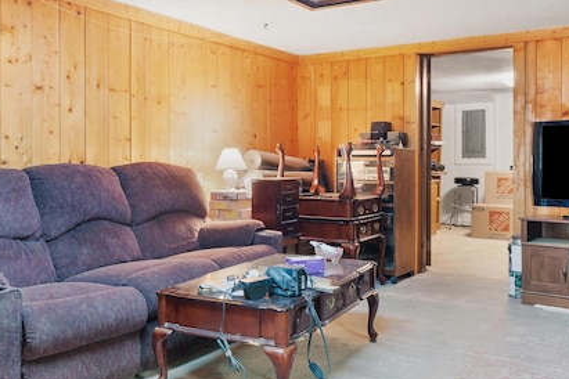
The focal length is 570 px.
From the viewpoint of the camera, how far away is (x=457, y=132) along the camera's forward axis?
9.37m

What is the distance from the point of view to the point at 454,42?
203 inches

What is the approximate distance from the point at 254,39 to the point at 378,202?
188cm

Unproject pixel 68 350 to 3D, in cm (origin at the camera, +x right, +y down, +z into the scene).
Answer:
(-91, 68, 245)

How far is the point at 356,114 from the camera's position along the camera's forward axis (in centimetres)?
581

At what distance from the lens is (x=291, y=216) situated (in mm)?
4660

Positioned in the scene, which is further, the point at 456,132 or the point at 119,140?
the point at 456,132

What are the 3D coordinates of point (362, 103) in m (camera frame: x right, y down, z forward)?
(0.79, -0.88, 5.76)

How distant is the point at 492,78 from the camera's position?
7324 mm

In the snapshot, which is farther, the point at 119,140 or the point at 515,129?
the point at 515,129

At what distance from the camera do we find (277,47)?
5.64 meters

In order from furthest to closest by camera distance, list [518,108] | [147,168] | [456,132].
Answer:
[456,132] → [518,108] → [147,168]

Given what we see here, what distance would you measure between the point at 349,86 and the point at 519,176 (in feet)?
6.18

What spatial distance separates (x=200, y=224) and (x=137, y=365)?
56.5 inches

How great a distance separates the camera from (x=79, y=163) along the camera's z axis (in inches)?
143

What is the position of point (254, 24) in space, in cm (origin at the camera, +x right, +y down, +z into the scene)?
(-25, -136, 463)

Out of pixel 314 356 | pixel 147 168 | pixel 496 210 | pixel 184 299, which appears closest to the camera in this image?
pixel 184 299

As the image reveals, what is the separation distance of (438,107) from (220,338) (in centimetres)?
680

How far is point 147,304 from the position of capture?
9.25 ft

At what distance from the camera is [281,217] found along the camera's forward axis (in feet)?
14.8

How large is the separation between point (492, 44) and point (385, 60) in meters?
1.03

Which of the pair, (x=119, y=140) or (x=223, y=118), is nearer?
(x=119, y=140)

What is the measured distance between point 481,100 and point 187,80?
5956mm
